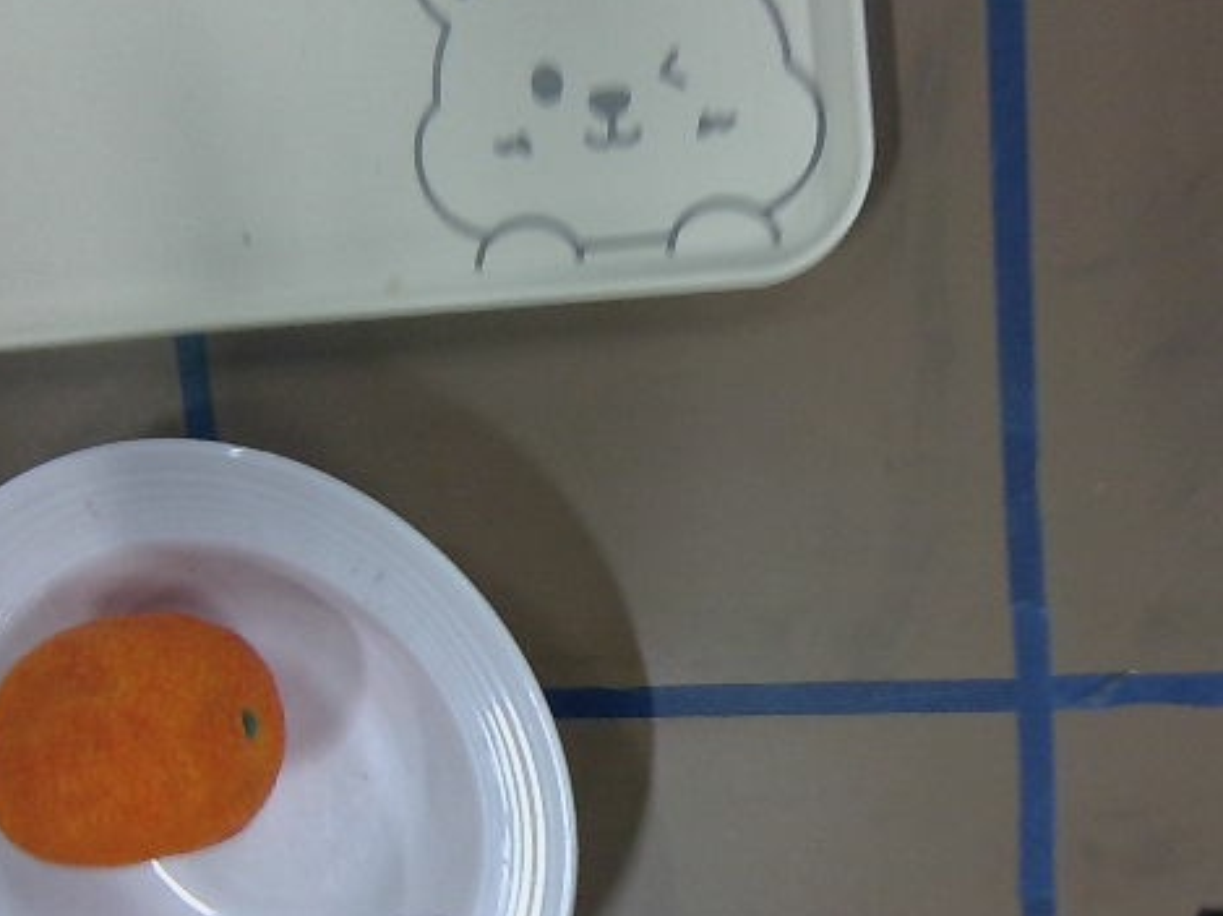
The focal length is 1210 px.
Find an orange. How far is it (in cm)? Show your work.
Position in the image: (134, 737)
Endpoints: (106, 618), (154, 856)
Size in pixels = sqrt((154 - 106)^2 + (856 - 618)^2) = 243 px
Real size: about 6.7 cm
Distance = focal length * real size / size in pixels = 1210 * 6.7 / 243 = 33.4 cm
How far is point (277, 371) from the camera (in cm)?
36.4
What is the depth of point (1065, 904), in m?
0.359
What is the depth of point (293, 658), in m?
0.372
